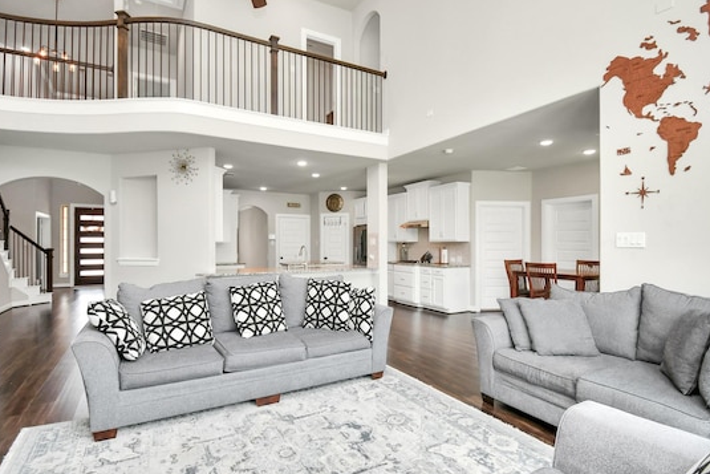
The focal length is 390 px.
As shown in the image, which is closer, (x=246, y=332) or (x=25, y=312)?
(x=246, y=332)

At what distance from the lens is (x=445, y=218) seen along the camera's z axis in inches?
285

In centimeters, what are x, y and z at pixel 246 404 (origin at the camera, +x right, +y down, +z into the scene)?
(-85, 131, 306)

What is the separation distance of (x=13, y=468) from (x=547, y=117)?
500 cm

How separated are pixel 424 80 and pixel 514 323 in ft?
11.9

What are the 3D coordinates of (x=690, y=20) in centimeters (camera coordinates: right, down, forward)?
(239, -154, 272)

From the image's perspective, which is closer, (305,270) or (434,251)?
(305,270)

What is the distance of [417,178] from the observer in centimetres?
782

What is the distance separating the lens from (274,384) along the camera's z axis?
3046 mm

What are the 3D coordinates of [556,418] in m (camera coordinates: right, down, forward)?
(1.32, 1.19, 2.50)

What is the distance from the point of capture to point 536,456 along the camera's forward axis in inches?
89.7

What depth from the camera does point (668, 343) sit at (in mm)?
2295

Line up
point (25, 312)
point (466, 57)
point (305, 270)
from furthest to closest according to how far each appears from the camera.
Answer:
1. point (25, 312)
2. point (305, 270)
3. point (466, 57)

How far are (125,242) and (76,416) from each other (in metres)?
3.32

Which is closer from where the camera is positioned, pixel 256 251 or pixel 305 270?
pixel 305 270

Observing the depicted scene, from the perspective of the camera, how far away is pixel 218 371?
9.46 feet

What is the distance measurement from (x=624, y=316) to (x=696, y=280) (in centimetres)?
55

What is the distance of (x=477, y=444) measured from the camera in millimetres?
2416

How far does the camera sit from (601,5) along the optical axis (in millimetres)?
3215

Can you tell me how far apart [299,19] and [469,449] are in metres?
6.96

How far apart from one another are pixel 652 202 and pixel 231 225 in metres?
6.44

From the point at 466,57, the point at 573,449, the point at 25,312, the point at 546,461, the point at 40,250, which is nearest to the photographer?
the point at 573,449

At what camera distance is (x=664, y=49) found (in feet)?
9.37
